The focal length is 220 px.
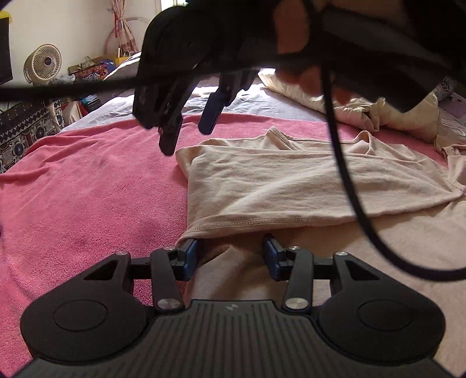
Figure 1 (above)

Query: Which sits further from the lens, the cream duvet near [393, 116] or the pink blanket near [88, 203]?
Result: The cream duvet.
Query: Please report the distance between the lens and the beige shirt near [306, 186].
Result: 0.191 meters.
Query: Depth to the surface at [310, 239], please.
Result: 0.149 meters.
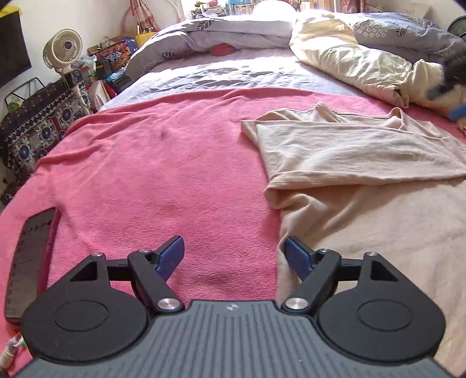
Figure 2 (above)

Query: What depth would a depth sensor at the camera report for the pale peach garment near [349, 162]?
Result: 0.206 meters.
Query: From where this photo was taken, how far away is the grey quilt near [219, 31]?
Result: 0.760 meters.
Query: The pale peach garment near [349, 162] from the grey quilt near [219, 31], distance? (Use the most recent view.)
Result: 0.879 meters.
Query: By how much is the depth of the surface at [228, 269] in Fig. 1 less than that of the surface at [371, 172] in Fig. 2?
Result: 0.068 meters.
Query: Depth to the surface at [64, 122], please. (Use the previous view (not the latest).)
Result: 1.173 meters.
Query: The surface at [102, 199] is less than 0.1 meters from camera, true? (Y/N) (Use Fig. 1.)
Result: N.
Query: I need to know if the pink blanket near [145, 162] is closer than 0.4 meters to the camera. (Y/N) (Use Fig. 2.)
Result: Y.
